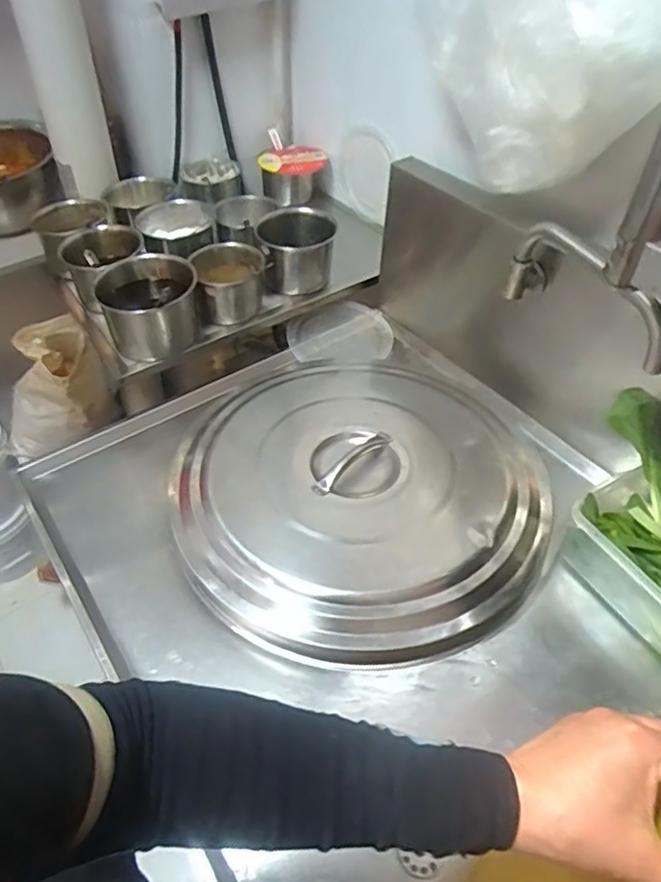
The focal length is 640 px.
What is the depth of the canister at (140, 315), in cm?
97.8
